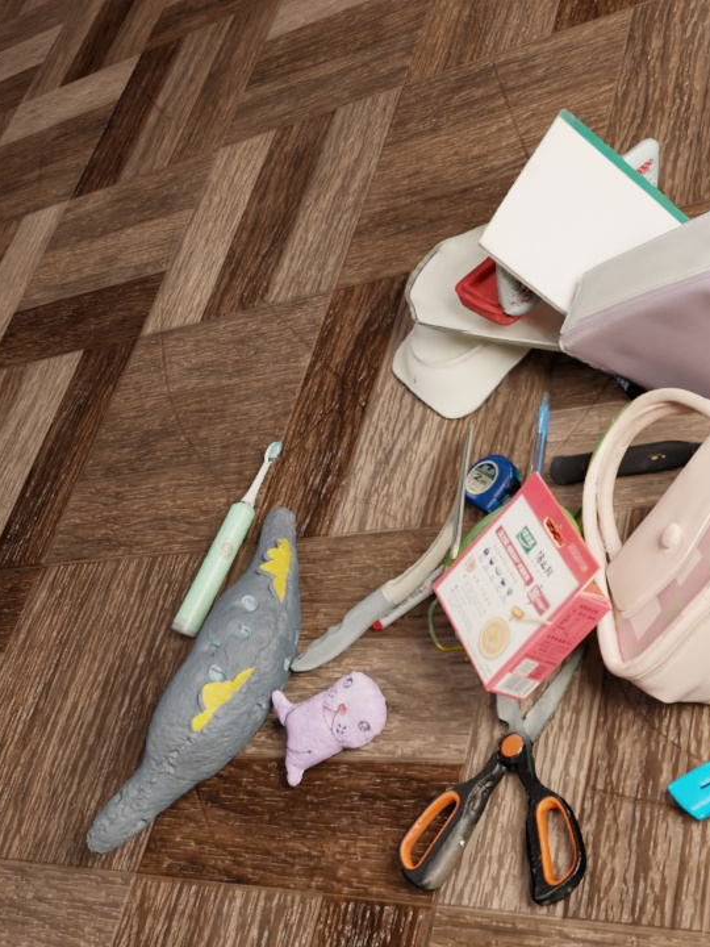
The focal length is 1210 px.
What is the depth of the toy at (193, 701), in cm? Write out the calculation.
Endpoints: (292, 511), (99, 853)
Actual span: about 35.5 cm
Apparent span = sqrt((292 - 99)^2 + (853 - 511)^2) = 393 px
Depth = focal length * actual span / apparent span = 1210 * 35.5 / 393 = 109.3 cm
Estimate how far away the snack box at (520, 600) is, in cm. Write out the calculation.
Endpoints: (580, 531), (465, 653)
Actual span: about 12.4 cm
Apparent span = sqrt((580 - 465)^2 + (653 - 531)^2) = 168 px
Depth = focal length * actual span / apparent span = 1210 * 12.4 / 168 = 89.3 cm
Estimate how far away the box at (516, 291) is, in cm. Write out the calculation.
Endpoints: (463, 306), (662, 155)
Actual span: about 22.5 cm
Apparent span = sqrt((662 - 463)^2 + (306 - 155)^2) = 250 px
Depth = focal length * actual span / apparent span = 1210 * 22.5 / 250 = 108.9 cm
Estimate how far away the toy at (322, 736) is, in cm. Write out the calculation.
Endpoints: (280, 723), (385, 697)
Actual span: about 9.2 cm
Apparent span = sqrt((385 - 280)^2 + (723 - 697)^2) = 108 px
Depth = focal length * actual span / apparent span = 1210 * 9.2 / 108 = 103.1 cm
